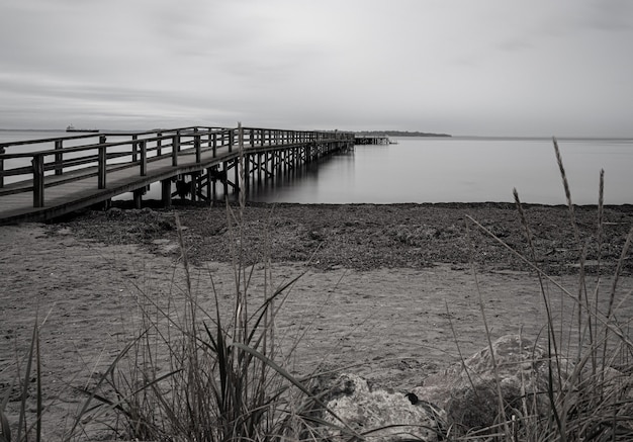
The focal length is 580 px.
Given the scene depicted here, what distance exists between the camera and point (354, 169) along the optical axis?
43.1 meters

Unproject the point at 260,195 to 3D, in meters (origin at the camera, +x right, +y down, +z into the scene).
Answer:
(-2.35, -1.06, 24.33)

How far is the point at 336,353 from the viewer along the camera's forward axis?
4.19 metres

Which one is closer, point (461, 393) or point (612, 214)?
point (461, 393)

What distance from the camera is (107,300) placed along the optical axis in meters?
5.60

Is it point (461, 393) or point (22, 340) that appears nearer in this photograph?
point (461, 393)

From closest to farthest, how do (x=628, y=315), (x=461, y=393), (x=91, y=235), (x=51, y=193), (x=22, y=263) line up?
(x=461, y=393) < (x=628, y=315) < (x=22, y=263) < (x=91, y=235) < (x=51, y=193)

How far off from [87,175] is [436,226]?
736 centimetres

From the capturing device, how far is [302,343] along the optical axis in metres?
4.54

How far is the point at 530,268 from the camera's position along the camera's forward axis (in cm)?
762

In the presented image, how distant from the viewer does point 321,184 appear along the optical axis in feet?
101

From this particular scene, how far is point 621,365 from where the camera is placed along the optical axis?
1.91 metres

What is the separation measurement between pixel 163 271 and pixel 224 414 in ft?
17.8

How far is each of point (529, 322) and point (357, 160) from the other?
5125 centimetres

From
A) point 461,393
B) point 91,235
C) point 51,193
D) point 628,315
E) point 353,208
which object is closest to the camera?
point 461,393

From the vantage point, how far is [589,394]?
1705 mm

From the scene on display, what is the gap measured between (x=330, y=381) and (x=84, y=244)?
6.91 m

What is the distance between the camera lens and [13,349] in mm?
4211

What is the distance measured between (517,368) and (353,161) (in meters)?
51.9

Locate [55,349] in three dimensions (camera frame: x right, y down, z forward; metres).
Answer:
(-1.90, 0.93, 4.23)

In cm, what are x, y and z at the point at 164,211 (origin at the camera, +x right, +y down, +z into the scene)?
(-347, -21, 1328)

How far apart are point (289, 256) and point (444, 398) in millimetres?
5436
